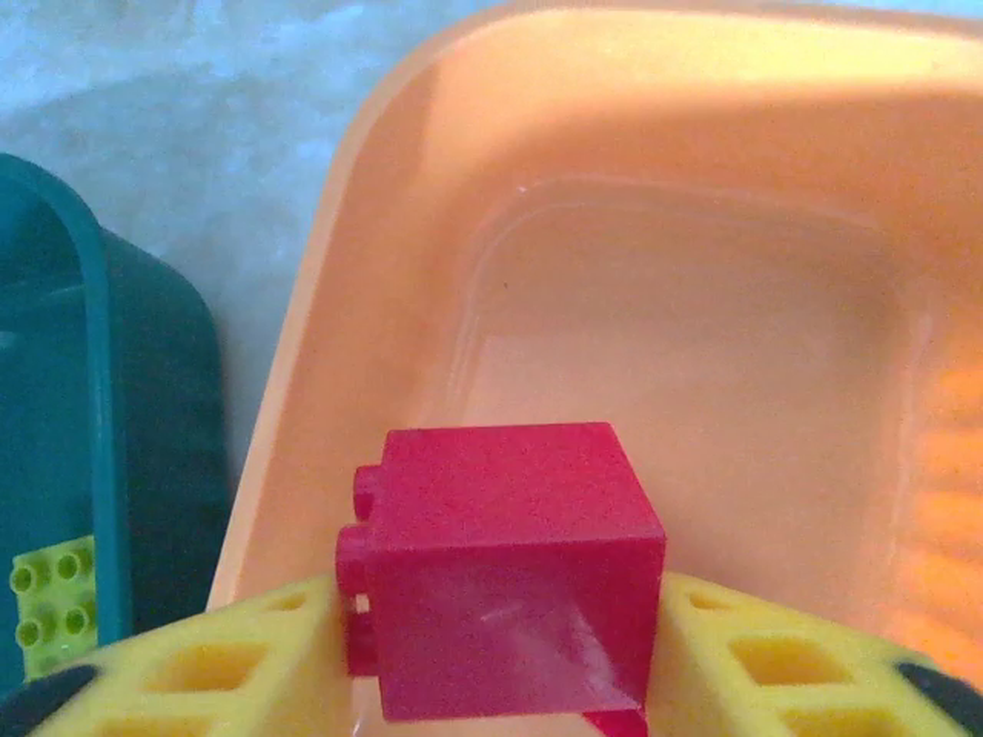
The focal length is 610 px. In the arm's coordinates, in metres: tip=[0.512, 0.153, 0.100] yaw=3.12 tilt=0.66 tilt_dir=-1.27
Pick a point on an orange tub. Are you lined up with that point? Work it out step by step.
Orange tub: at (691, 290)
Where the gripper would land if it went straight down: (495, 603)
Gap right in the image ≈ 0.039 m
Gap up in the image ≈ 0.072 m
Image right, in the arm's axes = (cos(yaw), sin(yaw)) = (cos(3.12), sin(3.12)) = (-1.000, 0.022)
Image up, in the arm's axes = (-sin(yaw), cos(yaw)) = (-0.022, -1.000)
Move = gap right · image right + gap up · image up = 0.039 · (-1.000, 0.022) + 0.072 · (-0.022, -1.000) = (-0.041, -0.071) m
Goal = tip + move = (0.512, 0.153) + (-0.041, -0.071) = (0.471, 0.082) m
Length of the move = √((-0.041)² + (-0.071)²) = 0.082 m
Lined up (within 0.02 m)? 0.082 ≥ 0.02, so no
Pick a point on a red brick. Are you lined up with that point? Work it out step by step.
Red brick: at (507, 561)
Where the gripper would land if it went straight down: (495, 603)
Gap right in the image ≈ 0.007 m
Gap up in the image ≈ 0.008 m
Image right, in the arm's axes = (cos(yaw), sin(yaw)) = (cos(3.12), sin(3.12)) = (-1.000, 0.022)
Image up, in the arm's axes = (-sin(yaw), cos(yaw)) = (-0.022, -1.000)
Move = gap right · image right + gap up · image up = 0.007 · (-1.000, 0.022) + 0.008 · (-0.022, -1.000) = (-0.007, -0.008) m
Goal = tip + move = (0.512, 0.153) + (-0.007, -0.008) = (0.505, 0.145) m
Length of the move = √((-0.007)² + (-0.008)²) = 0.011 m
Lined up (within 0.02 m)? 0.011 < 0.02, so yes
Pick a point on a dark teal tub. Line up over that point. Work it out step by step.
Dark teal tub: at (62, 462)
Where the gripper would land if it went straight down: (495, 603)
Gap right in the image ≈ -0.176 m
Gap up in the image ≈ 0.025 m
Image right, in the arm's axes = (cos(yaw), sin(yaw)) = (cos(3.12), sin(3.12)) = (-1.000, 0.022)
Image up, in the arm's axes = (-sin(yaw), cos(yaw)) = (-0.022, -1.000)
Move = gap right · image right + gap up · image up = -0.176 · (-1.000, 0.022) + 0.025 · (-0.022, -1.000) = (0.175, -0.029) m
Goal = tip + move = (0.512, 0.153) + (0.175, -0.029) = (0.687, 0.124) m
Length of the move = √(0.175² + (-0.029)²) = 0.177 m
Lined up before the move (within 0.02 m)? 0.177 ≥ 0.02, so no
